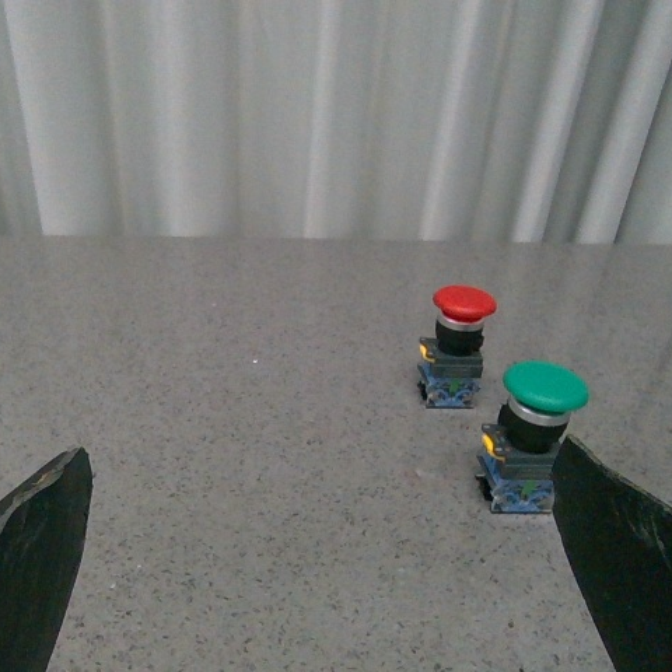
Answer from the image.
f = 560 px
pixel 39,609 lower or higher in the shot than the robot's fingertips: lower
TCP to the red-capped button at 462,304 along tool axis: 22.9 centimeters
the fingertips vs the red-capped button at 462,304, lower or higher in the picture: lower
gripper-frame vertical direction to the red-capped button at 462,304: down
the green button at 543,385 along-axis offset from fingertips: 14.3 centimeters
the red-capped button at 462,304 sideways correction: 11.4 centimeters right
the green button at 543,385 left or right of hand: right
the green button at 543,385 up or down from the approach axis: down
